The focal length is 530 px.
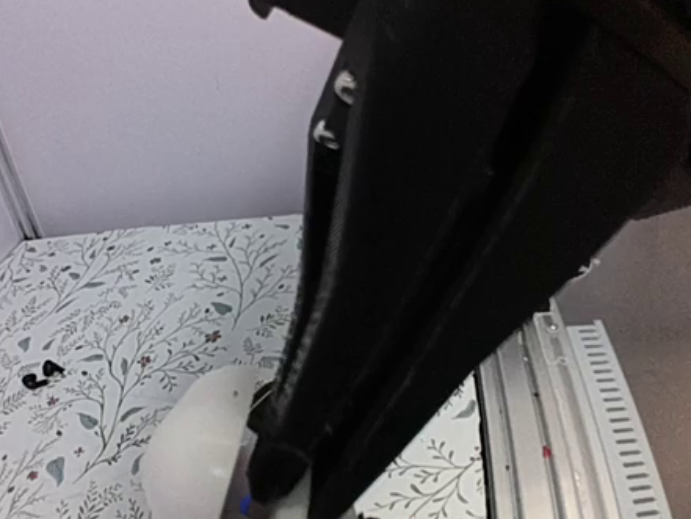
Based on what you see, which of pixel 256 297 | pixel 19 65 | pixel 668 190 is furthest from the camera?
pixel 19 65

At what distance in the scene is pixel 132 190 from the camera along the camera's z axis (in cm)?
81.2

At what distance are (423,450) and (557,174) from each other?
1.190 feet

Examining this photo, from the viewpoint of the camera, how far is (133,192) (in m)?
0.813

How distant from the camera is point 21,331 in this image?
0.577 metres

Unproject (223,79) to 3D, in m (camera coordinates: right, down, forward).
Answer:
(-0.167, -0.254, 0.707)

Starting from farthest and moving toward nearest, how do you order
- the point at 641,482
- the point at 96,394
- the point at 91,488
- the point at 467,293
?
the point at 96,394
the point at 91,488
the point at 641,482
the point at 467,293

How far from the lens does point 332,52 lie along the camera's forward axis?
67.5 cm

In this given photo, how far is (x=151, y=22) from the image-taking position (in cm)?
66.7

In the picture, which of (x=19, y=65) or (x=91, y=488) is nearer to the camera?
(x=91, y=488)

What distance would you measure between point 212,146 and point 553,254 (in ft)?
2.471

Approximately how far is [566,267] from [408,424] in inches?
1.14

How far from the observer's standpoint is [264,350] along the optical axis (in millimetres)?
509

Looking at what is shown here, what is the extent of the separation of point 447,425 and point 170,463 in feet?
1.205

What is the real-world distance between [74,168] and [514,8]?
0.886 meters

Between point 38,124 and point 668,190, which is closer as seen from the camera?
point 668,190

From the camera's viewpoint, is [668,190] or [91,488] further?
[91,488]

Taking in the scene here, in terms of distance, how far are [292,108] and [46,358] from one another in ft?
1.507

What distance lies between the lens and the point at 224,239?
28.03 inches

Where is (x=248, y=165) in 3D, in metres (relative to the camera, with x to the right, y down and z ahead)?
(-0.143, -0.140, 0.776)

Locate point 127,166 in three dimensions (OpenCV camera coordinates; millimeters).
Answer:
(-343, -149, 790)

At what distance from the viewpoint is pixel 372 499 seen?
1.169 feet

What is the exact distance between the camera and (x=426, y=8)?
0.181 feet
